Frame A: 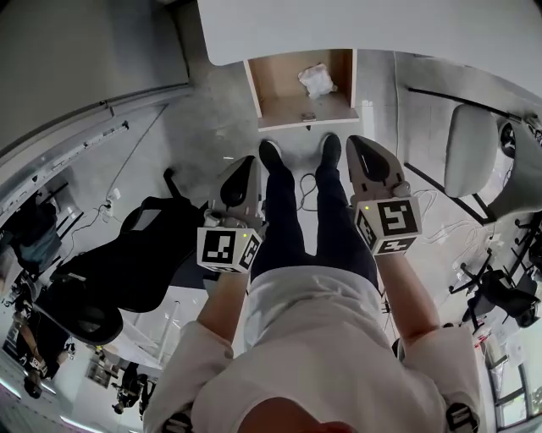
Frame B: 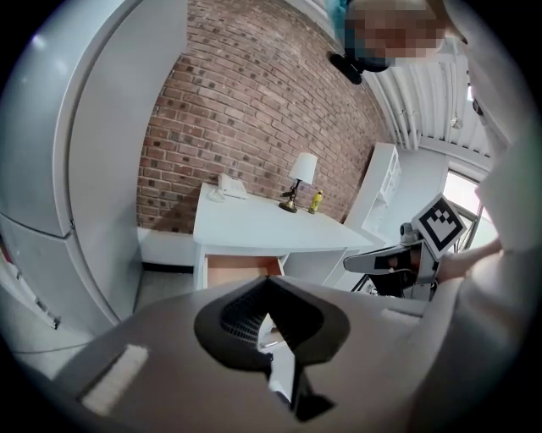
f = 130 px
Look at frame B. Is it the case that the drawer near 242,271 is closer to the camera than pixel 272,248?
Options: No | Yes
No

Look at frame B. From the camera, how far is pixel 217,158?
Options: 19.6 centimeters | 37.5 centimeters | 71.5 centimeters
71.5 centimeters

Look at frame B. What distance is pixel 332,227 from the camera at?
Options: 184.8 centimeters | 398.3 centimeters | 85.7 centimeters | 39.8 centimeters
85.7 centimeters

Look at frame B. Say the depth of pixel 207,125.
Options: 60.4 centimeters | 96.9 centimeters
60.4 centimeters

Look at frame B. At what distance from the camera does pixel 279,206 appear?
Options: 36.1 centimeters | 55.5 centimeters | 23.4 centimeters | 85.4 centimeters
85.4 centimeters

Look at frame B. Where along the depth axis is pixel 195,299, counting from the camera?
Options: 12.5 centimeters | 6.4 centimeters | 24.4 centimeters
6.4 centimeters

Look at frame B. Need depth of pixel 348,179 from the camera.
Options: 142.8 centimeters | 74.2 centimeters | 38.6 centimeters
142.8 centimeters

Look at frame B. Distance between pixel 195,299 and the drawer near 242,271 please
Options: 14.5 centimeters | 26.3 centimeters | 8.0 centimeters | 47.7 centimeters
47.7 centimeters

